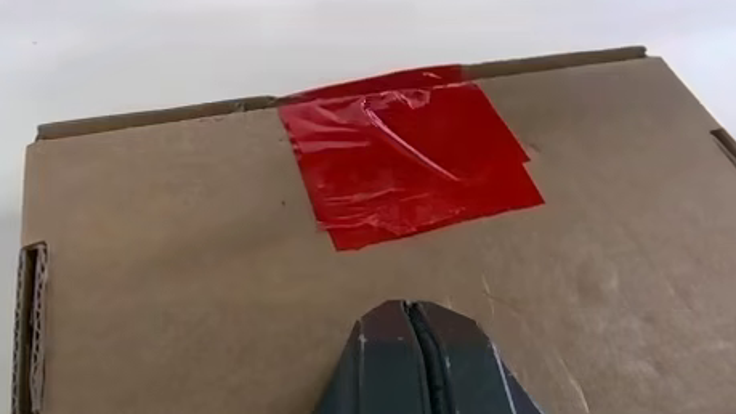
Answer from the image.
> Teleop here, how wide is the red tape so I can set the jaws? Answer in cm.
Approx. 4.5 cm
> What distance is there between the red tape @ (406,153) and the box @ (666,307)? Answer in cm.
Approx. 5.7 cm
